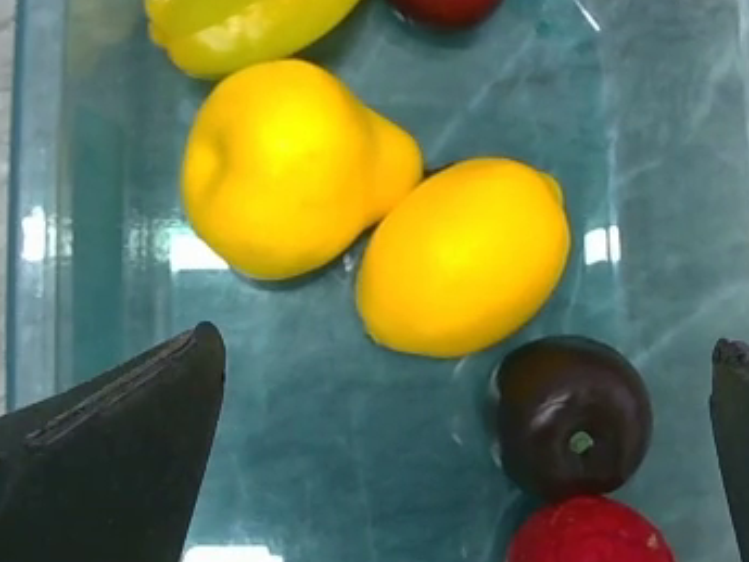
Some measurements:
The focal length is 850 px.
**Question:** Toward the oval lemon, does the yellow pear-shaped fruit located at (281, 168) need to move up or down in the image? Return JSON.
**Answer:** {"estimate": "down"}

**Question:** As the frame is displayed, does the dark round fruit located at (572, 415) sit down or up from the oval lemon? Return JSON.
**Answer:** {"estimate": "down"}

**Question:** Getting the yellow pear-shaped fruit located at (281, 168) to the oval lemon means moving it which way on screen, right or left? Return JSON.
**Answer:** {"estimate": "right"}

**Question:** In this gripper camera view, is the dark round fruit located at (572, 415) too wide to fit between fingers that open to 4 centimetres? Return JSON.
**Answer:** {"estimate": true}

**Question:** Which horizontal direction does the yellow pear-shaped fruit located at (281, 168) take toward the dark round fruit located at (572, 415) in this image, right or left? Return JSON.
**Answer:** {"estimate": "right"}

